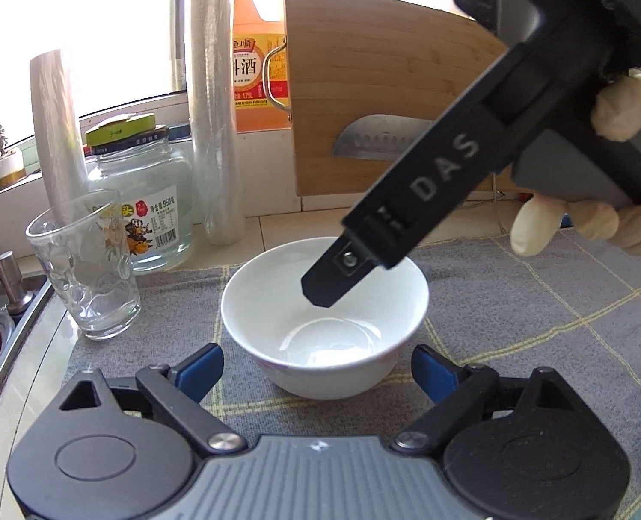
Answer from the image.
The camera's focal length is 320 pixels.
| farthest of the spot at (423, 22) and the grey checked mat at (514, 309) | the spot at (423, 22) |
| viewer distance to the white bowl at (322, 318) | 8.0 in |
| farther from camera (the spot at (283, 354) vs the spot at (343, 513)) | the spot at (283, 354) |
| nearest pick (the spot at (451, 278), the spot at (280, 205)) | the spot at (451, 278) |
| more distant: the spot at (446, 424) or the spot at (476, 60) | the spot at (476, 60) |
